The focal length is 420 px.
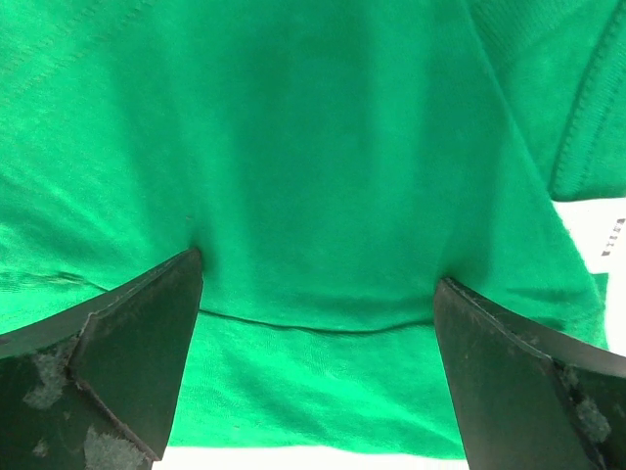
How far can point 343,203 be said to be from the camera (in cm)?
13.7

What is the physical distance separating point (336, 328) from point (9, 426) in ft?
0.39

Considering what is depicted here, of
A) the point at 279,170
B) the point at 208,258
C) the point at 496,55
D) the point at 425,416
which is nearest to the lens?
the point at 496,55

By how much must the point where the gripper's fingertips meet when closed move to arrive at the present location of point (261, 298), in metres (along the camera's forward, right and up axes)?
(0.012, -0.019, -0.007)

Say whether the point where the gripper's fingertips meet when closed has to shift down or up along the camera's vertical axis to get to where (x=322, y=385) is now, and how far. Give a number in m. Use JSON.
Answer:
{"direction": "down", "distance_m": 0.048}

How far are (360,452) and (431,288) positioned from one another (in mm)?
108

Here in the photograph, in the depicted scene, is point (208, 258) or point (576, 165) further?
point (208, 258)

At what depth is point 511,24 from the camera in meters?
0.10

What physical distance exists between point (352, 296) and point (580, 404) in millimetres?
97

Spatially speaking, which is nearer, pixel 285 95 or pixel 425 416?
pixel 285 95

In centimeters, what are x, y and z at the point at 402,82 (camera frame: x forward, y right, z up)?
(11.5, 2.5, 4.2)

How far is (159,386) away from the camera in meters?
0.12

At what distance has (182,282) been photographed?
0.448 ft

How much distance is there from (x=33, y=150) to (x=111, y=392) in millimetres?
88

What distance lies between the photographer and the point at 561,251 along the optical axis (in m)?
0.14

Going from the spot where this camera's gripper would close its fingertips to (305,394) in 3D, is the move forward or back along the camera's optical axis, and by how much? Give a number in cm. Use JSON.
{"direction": "forward", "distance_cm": 3.9}

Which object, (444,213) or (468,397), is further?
(444,213)

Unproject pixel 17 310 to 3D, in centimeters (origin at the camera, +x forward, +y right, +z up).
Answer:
(17.4, -12.1, -3.1)

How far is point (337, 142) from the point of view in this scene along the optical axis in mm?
126

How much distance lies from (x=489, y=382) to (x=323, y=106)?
8.5 cm

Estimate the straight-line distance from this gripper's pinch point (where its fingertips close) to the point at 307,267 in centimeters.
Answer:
0.6

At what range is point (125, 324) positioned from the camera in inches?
3.83

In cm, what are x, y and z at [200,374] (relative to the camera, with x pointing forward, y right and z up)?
(18.9, -5.0, -6.2)

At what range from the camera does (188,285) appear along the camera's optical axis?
0.14 metres

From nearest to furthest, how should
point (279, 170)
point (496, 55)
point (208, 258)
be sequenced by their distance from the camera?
point (496, 55) < point (279, 170) < point (208, 258)

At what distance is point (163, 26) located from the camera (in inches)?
4.46
